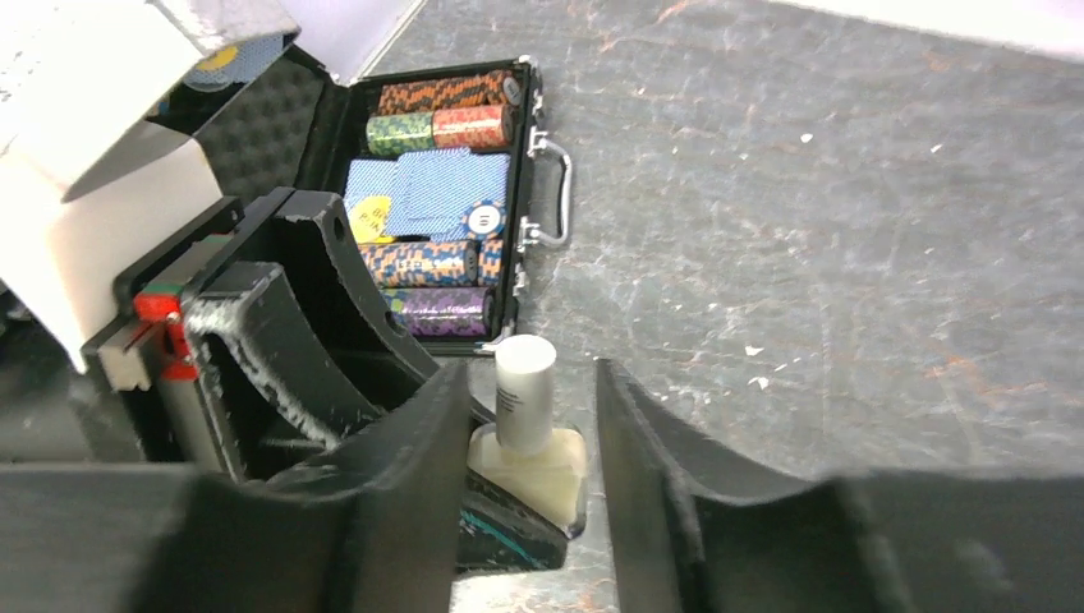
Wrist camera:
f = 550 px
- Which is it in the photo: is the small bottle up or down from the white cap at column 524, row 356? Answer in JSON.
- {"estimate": "down"}
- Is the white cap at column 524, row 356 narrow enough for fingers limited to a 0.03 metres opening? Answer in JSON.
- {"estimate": true}
